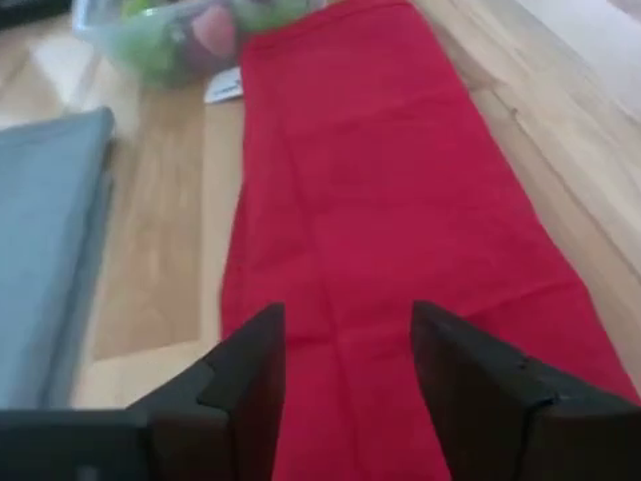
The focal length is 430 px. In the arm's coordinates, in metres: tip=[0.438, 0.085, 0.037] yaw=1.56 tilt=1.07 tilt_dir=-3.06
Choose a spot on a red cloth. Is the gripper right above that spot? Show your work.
Red cloth: pixel (385, 218)
Where the gripper would land: (362, 382)
Gap right in the image: about 0.014 m
Gap up in the image: about 0.068 m
Image right, in the arm's axes = (cos(yaw), sin(yaw)) = (cos(1.56), sin(1.56)) = (0.011, 1.000)
Image up, in the arm's axes = (-sin(yaw), cos(yaw)) = (-1.000, 0.011)
Move = gap right * image right + gap up * image up = 0.014 * (0.011, 1.000) + 0.068 * (-1.000, 0.011) = (-0.068, 0.015) m
Target = tip + move = (0.438, 0.085) + (-0.068, 0.015) = (0.370, 0.100) m
Distance to move = sqrt((-0.068)^2 + 0.015^2) = 0.070 m
Lined up (within 0.02 m)? 0.070 >= 0.02, so no
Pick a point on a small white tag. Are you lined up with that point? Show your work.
Small white tag: pixel (225, 84)
Where the gripper would land: (362, 382)
Gap right in the image: about -0.074 m
Gap up in the image: about 0.207 m
Image right, in the arm's axes = (cos(yaw), sin(yaw)) = (cos(1.56), sin(1.56)) = (0.011, 1.000)
Image up, in the arm's axes = (-sin(yaw), cos(yaw)) = (-1.000, 0.011)
Move = gap right * image right + gap up * image up = -0.074 * (0.011, 1.000) + 0.207 * (-1.000, 0.011) = (-0.208, -0.072) m
Target = tip + move = (0.438, 0.085) + (-0.208, -0.072) = (0.230, 0.013) m
Distance to move = sqrt((-0.208)^2 + (-0.072)^2) = 0.220 m
Lined up (within 0.02 m)? 0.220 >= 0.02, so no
